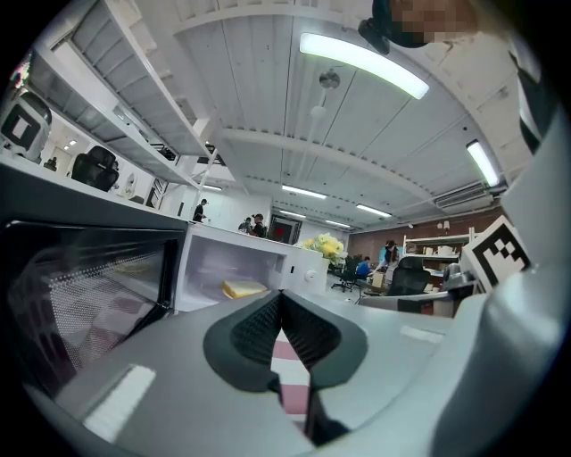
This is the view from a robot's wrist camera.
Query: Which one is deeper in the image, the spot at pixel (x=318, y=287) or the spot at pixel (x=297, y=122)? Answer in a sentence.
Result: Out of the spot at pixel (x=297, y=122) and the spot at pixel (x=318, y=287), the one further from the camera is the spot at pixel (x=297, y=122).
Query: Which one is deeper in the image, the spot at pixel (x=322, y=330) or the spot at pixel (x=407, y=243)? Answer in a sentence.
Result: Out of the spot at pixel (x=407, y=243) and the spot at pixel (x=322, y=330), the one further from the camera is the spot at pixel (x=407, y=243).
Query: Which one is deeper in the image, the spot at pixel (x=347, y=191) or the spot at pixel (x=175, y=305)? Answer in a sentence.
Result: Out of the spot at pixel (x=175, y=305) and the spot at pixel (x=347, y=191), the one further from the camera is the spot at pixel (x=347, y=191).
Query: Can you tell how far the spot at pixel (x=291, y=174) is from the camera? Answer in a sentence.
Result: The spot at pixel (x=291, y=174) sits 3.54m from the camera.
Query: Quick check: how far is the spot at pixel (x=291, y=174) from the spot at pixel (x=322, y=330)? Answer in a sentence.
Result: The Euclidean distance from the spot at pixel (x=291, y=174) to the spot at pixel (x=322, y=330) measures 3.78m.
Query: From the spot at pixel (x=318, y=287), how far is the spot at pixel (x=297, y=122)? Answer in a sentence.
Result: A string stretched from the spot at pixel (x=318, y=287) to the spot at pixel (x=297, y=122) would measure 2.34m.
